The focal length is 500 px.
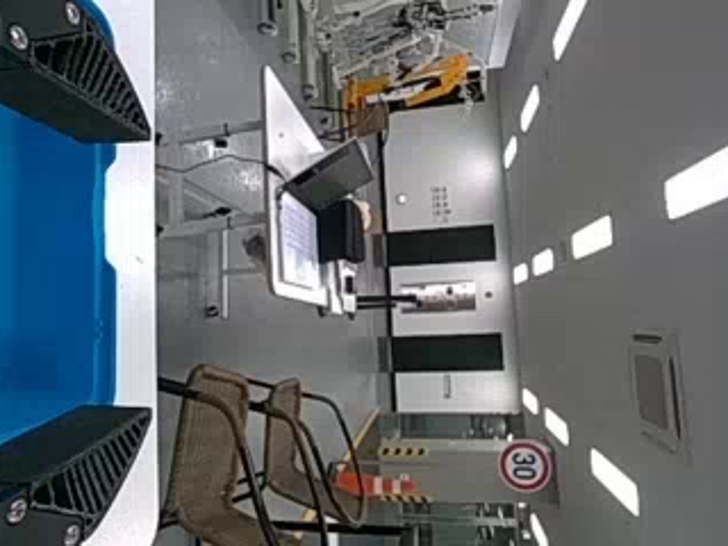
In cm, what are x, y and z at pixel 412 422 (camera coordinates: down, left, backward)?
(294.9, -94.4, -986.6)

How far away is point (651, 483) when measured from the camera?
4226mm

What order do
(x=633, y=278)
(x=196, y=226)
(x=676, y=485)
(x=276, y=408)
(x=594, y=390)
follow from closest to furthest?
(x=196, y=226), (x=276, y=408), (x=676, y=485), (x=633, y=278), (x=594, y=390)

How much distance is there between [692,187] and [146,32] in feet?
11.390

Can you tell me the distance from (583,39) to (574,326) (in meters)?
3.227

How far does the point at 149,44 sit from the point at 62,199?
1.035 feet

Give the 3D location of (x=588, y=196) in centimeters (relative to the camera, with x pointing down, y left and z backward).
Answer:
(-82.0, -238.9, -546.2)

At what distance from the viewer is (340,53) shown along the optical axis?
220.20 inches

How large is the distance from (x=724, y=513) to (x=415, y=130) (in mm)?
7286

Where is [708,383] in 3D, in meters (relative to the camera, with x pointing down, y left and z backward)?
(0.705, -2.189, -3.297)

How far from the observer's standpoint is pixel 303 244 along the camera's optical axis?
4.639 ft

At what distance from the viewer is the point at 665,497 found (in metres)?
3.987

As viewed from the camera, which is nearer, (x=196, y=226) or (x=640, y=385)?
(x=196, y=226)

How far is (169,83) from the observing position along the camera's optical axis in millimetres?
2192

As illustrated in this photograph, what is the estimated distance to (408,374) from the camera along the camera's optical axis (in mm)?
9728

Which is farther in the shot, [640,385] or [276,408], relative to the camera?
[640,385]

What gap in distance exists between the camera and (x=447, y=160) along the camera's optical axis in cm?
912.1

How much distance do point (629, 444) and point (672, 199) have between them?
7.907ft

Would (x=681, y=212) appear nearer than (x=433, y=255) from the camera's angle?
Yes

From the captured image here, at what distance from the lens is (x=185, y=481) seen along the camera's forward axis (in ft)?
4.175

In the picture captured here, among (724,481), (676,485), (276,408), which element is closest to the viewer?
(276,408)

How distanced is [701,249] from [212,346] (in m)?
3.089

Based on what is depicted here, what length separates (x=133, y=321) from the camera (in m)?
0.518
